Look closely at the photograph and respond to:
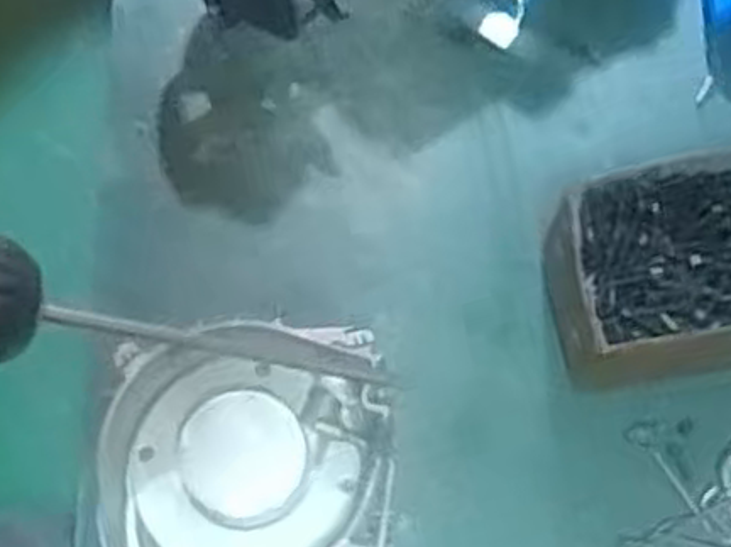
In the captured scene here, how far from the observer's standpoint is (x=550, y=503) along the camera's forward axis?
25.91 inches

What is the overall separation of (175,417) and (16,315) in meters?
0.19

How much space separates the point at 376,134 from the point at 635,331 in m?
0.23

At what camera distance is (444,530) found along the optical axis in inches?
26.00

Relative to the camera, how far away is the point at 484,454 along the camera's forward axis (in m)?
0.68

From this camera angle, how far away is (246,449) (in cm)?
48.4

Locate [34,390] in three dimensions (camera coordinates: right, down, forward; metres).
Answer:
(-0.432, 0.156, 1.573)

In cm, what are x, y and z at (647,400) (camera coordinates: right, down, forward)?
(16.6, 7.5, 68.0)

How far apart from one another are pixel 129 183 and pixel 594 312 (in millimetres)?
324

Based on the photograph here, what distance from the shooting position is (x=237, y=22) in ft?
2.54

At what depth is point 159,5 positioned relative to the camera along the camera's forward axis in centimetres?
79.2

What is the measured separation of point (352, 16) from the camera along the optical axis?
785 millimetres

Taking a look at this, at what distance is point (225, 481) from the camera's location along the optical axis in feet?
1.58

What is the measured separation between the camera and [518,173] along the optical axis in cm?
73.4

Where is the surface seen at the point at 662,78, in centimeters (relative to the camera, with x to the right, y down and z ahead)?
(18.9, -12.2, 75.0)
